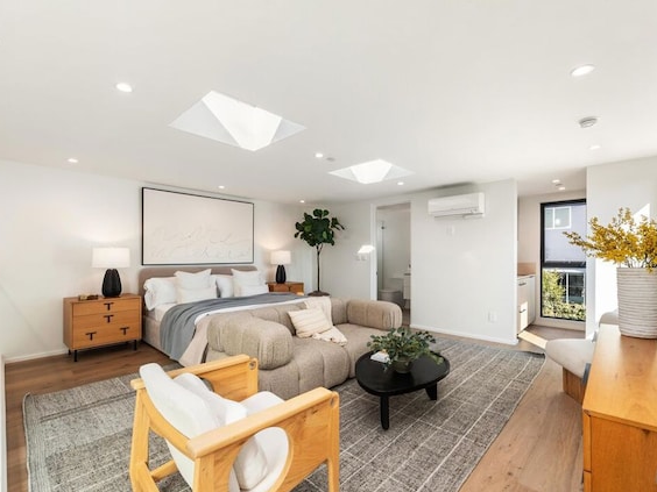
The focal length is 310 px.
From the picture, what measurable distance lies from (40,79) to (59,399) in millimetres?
2477

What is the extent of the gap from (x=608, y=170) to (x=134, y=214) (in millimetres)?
6062

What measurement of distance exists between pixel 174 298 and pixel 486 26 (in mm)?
4417

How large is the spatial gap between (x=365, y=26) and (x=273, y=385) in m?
2.31

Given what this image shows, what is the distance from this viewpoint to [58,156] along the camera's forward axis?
3.45 metres

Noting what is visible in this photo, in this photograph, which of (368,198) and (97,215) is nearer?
(97,215)

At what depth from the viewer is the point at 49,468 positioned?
184 cm

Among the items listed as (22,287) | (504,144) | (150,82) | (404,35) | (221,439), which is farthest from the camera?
(22,287)

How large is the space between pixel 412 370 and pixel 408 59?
6.97 feet

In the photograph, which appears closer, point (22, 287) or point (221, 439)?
point (221, 439)

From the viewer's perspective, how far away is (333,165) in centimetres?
367

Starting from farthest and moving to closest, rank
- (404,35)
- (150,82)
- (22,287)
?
(22,287), (150,82), (404,35)

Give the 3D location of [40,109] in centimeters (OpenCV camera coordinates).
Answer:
(-207, -98, 233)

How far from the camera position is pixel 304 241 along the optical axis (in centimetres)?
668

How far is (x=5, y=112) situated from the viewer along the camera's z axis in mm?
2378

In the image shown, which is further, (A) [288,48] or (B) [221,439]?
(A) [288,48]

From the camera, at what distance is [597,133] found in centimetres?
257

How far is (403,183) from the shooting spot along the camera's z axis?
4.51 m

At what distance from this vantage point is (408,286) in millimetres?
7044

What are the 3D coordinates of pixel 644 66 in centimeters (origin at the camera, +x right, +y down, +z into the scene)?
(176, -100, 165)

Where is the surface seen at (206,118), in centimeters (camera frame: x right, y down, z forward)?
(-109, -115, 284)

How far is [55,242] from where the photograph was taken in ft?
12.9

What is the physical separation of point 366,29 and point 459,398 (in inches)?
107
